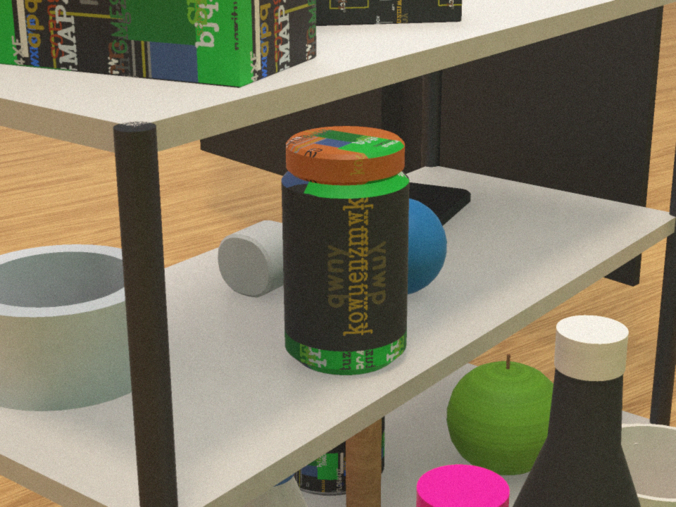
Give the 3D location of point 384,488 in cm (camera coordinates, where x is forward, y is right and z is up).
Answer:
(80.7, 3.1, -15.7)

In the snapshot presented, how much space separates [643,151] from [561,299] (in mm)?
244

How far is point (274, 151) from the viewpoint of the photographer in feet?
4.076

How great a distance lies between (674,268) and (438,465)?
215 millimetres

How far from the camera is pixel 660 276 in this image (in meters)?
1.203

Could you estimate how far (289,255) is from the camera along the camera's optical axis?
1.929ft

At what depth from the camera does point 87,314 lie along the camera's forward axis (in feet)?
1.819

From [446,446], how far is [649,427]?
0.170m

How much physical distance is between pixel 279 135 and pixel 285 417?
700 millimetres

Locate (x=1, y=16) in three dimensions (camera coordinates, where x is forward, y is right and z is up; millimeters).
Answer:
(508, -142, 100)

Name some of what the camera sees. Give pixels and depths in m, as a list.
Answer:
- plug (253, 259): 0.685 m

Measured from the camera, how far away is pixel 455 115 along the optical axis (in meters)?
1.043

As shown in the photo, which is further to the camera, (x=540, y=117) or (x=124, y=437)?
(x=540, y=117)

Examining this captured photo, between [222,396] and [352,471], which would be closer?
[222,396]

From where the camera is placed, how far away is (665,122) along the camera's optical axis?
5.891ft

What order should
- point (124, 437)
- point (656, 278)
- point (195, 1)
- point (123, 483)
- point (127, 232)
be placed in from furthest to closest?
1. point (656, 278)
2. point (124, 437)
3. point (123, 483)
4. point (195, 1)
5. point (127, 232)

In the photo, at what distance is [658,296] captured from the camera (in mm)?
1152

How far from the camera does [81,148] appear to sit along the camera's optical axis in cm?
167.4
